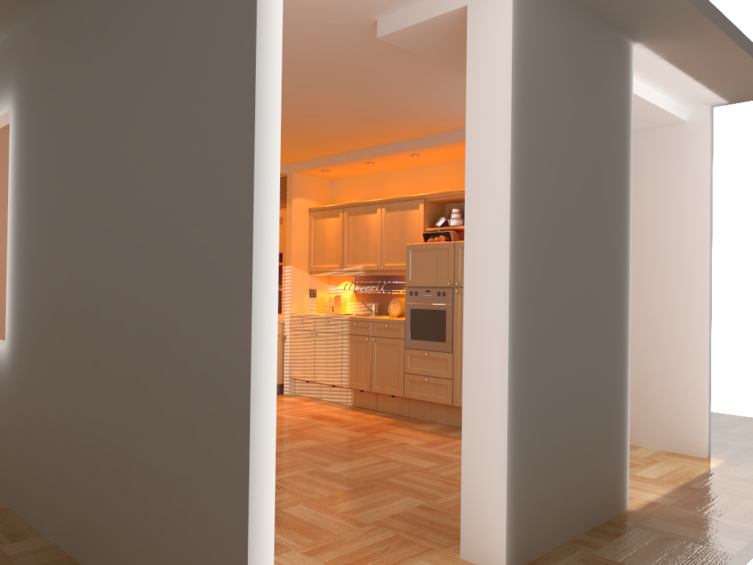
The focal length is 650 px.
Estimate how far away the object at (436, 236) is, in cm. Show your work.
Edge pixels: (422, 236), (458, 236)
Actual size ≈ 35.0 cm
Apparent size = 458 - 422 = 36 px
Depth = focal length * actual size / apparent size = 650 * 35.0 / 36 = 631.9 cm
